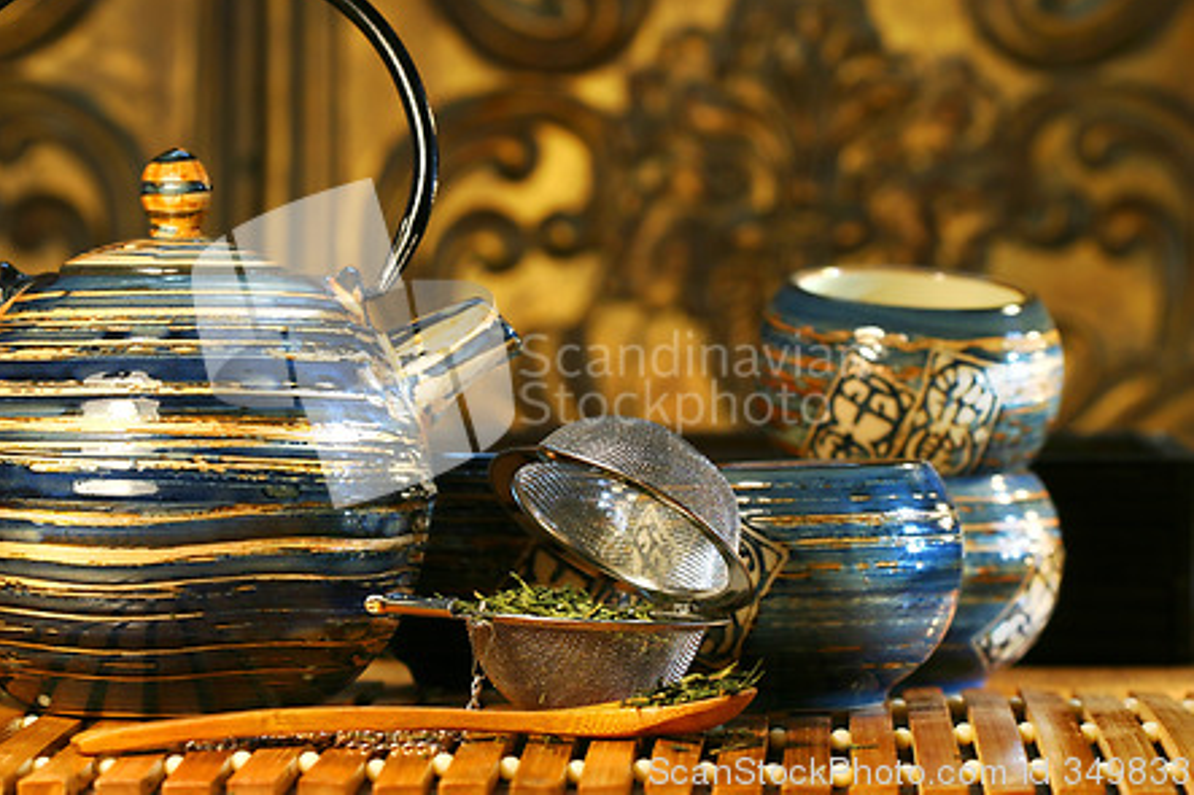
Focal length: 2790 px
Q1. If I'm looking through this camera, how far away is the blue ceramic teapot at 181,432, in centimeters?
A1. It's roughly 67.1 centimeters from the lens.

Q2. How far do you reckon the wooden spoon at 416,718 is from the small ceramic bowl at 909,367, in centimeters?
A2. Somewhere around 18.2 centimeters.

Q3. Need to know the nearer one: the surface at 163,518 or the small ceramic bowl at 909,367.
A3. Going with the surface at 163,518.

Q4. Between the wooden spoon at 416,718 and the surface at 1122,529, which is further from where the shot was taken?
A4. I think the surface at 1122,529.

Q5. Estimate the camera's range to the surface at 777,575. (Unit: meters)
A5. Roughly 0.713 meters from the viewpoint.

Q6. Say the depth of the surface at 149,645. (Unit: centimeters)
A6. Maybe 67.4 centimeters.

